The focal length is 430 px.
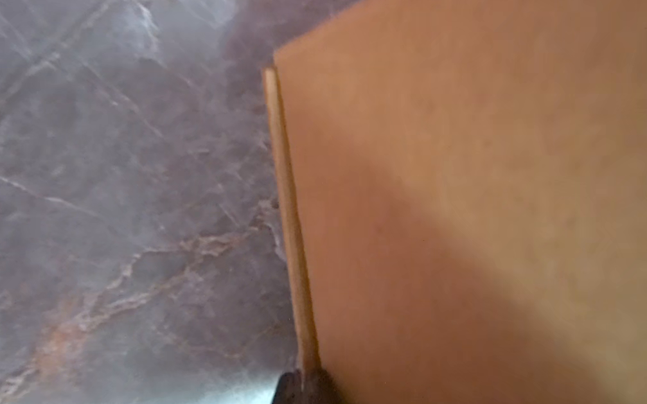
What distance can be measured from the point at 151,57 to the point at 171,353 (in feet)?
0.241

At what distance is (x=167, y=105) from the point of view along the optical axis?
11.1 cm

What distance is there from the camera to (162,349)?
4.66 inches

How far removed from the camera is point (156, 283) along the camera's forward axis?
11.6cm

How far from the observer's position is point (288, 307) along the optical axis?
0.397 feet

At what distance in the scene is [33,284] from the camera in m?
0.113

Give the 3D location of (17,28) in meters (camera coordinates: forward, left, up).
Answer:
(0.104, 0.079, 0.042)

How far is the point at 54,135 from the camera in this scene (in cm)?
10.8

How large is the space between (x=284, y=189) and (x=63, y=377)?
74 mm

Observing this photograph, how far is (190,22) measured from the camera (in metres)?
0.108

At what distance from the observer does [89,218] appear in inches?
4.41

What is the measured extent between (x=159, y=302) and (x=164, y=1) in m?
0.074

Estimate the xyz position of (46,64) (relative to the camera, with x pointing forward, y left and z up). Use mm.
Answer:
(106, 72, 33)

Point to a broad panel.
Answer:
(625,166)

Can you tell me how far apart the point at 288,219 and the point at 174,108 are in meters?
0.041
